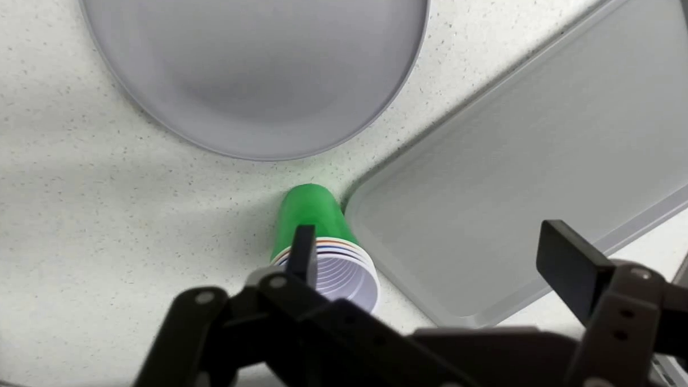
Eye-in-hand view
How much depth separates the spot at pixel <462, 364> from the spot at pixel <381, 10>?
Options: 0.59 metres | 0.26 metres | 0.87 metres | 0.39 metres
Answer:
0.26 metres
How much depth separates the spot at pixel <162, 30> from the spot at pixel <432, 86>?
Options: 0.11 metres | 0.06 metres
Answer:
0.06 metres
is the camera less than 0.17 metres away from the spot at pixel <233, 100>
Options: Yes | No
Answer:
No
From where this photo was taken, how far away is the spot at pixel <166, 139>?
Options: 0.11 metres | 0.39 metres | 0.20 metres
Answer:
0.39 metres
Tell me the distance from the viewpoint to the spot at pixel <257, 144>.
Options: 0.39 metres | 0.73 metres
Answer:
0.39 metres
